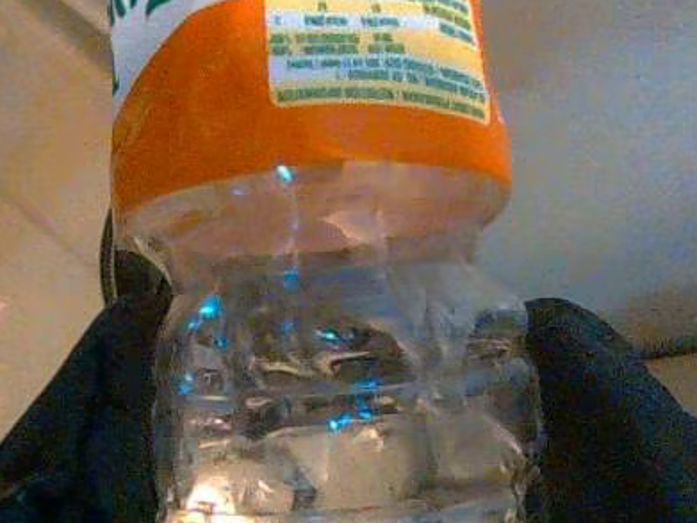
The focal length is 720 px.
> Is it pixel x=646, y=66 or pixel x=145, y=473 that's closer to the camera?
Pixel x=145, y=473
